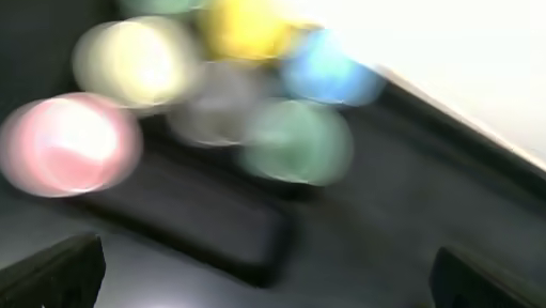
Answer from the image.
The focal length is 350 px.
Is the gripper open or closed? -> Open, fingers apart
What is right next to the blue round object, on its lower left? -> A green round object is next to the blue one.
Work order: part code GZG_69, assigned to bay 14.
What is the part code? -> The part code is GZG_69.
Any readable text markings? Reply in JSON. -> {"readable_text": false}
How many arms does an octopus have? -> An octopus has eight arms.
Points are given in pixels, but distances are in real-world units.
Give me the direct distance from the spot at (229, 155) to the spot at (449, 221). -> 32.5 cm
